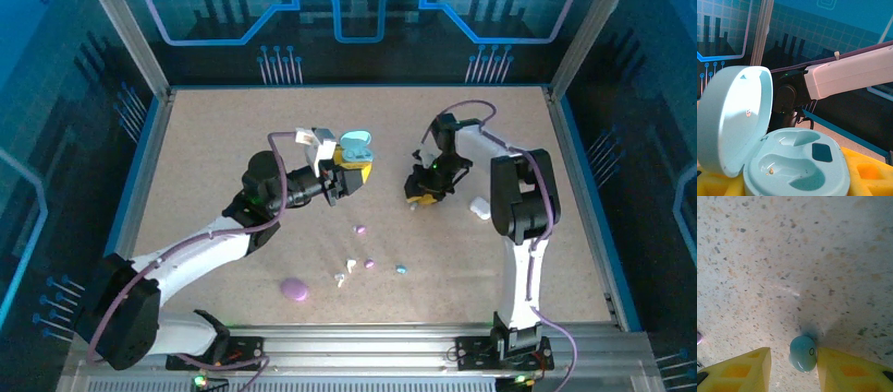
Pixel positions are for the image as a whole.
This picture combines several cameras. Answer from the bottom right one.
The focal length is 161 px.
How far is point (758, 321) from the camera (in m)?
0.117
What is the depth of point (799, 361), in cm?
9.1
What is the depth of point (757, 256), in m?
0.089
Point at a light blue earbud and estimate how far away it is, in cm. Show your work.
Position in the image: (803, 353)
Edge pixels: (802, 335), (802, 372)
Apparent size = 372 − 335 = 37 px
Physical size ≈ 2.1 cm
Distance from the camera = focal length × physical size ÷ apparent size = 161 × 2.1 ÷ 37 = 9.1 cm
